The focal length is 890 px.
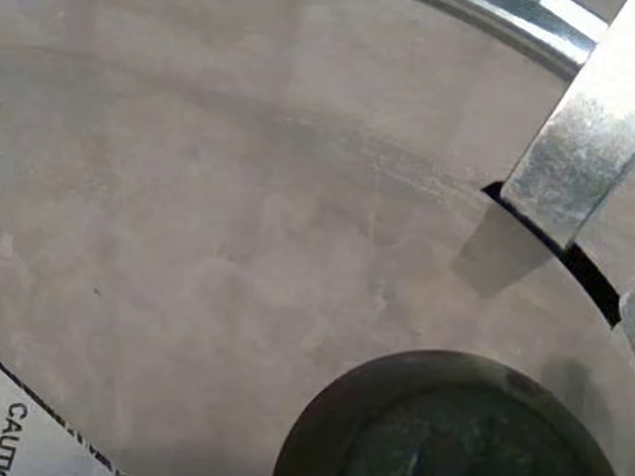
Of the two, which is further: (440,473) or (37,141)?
(37,141)

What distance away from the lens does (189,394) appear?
13.1cm

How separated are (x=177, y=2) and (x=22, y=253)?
2.36 inches

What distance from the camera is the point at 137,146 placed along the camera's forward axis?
0.503ft

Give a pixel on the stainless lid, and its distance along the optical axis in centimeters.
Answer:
(226,189), 15.2 centimeters

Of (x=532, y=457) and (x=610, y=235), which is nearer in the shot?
(x=532, y=457)

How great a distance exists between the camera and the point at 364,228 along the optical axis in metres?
0.154

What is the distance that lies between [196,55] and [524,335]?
76 millimetres

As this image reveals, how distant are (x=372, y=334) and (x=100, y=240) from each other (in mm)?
46

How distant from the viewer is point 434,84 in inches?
6.79

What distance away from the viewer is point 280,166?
0.157m

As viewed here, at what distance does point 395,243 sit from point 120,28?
0.211 feet

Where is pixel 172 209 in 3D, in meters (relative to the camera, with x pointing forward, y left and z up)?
(0.148, 0.024, 0.005)

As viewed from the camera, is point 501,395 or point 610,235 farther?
point 610,235

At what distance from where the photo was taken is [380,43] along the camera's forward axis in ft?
0.573

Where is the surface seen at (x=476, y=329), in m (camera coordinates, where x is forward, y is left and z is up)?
(0.147, -0.025, -0.015)

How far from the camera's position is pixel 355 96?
0.168m

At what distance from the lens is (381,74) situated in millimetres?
172
